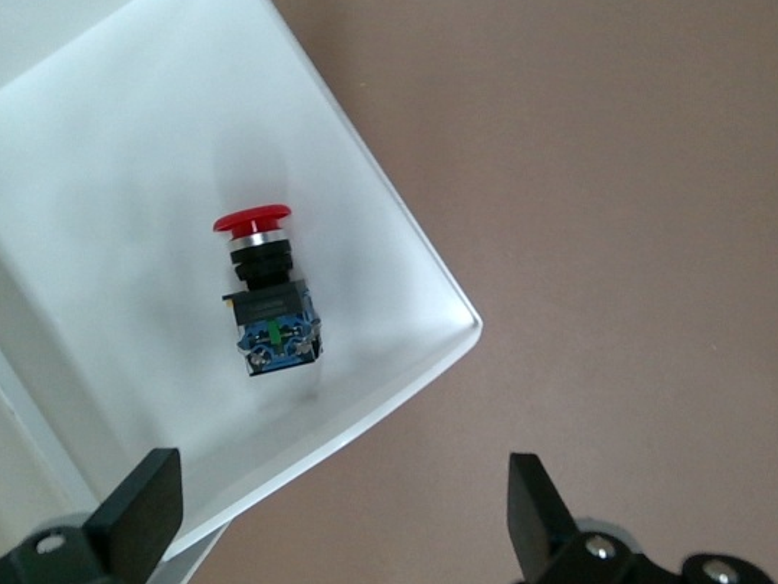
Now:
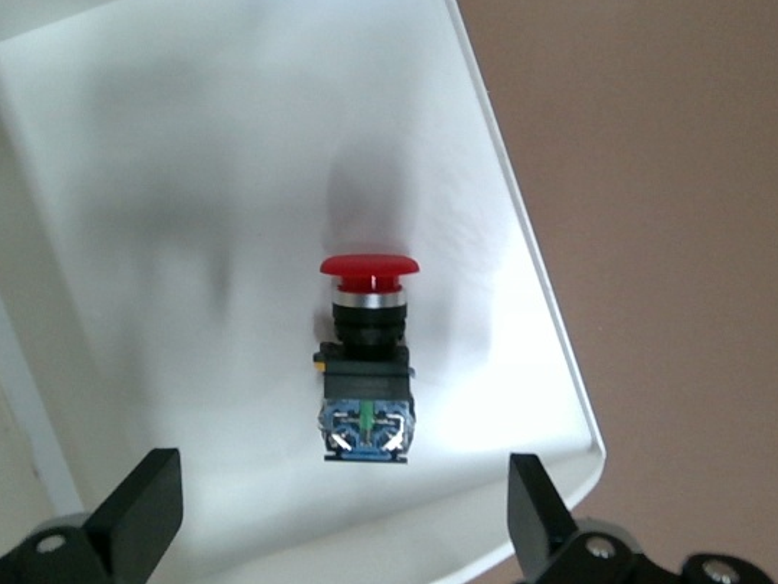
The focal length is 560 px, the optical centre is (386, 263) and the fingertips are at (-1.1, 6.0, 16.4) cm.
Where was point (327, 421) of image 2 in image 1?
[245, 345]
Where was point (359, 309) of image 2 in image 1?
[248, 248]
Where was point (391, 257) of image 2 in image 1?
[266, 206]
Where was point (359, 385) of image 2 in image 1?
[260, 308]
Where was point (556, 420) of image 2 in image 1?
[435, 304]
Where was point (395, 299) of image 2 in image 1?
[275, 235]
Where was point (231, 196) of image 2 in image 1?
[138, 197]
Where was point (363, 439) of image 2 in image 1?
[276, 351]
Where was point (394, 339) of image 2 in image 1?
[282, 266]
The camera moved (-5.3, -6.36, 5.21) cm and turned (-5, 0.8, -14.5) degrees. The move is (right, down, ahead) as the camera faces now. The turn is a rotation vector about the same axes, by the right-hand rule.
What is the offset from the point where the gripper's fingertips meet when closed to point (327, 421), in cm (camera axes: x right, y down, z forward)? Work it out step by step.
Match in image 1: (245, 345)
Lens distortion: small
Without the rotation = (245, 345) rotated by (5, -0.8, 14.5) degrees = (228, 258)
Disparity in y = 258 - 421 = -163 px
Pixels from centre = 258 - 263 = -5 px
Depth = (focal length * move down - pixels from centre * move ahead) / disparity = (560 * (-6.36) - (-5) * 5.21) / (-163) = (-3561.6 - (-26.05)) / (-163) = -3535.55 / (-163) = 21.7 cm
Right of the camera = (x - centre x) * depth / focal length = (327 - 386) * 21.7 / 560 = -2.3 cm
Down from the camera = (y - centre y) * depth / focal length = (421 - 263) * 21.7 / 560 = 6.1 cm
From the fingertips = (right, down, depth) - fingertips = (-2.3, 6.1, 21.7) - (-1.1, 6.0, 16.4) = (-1.2, 0.1, 5.3) cm
Between the fingers? no
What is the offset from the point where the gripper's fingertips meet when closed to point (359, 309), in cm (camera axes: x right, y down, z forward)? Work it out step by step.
Match in image 1: (248, 248)
Lens distortion: small
Without the rotation = (248, 248) rotated by (5, -0.8, 14.5) degrees = (253, 164)
Disparity in y = 164 - 309 = -145 px
Pixels from centre = 164 - 263 = -99 px
Depth = (focal length * move down - pixels from centre * move ahead) / disparity = (560 * (-6.36) - (-99) * 5.21) / (-145) = (-3561.6 - (-515.79)) / (-145) = -3045.81 / (-145) = 21.0 cm
Right of the camera = (x - centre x) * depth / focal length = (359 - 386) * 21.0 / 560 = -1.0 cm
Down from the camera = (y - centre y) * depth / focal length = (309 - 263) * 21.0 / 560 = 1.7 cm
From the fingertips = (right, down, depth) - fingertips = (-1.0, 1.7, 21.0) - (-1.1, 6.0, 16.4) = (0.1, -4.3, 4.6) cm
Between the fingers? no
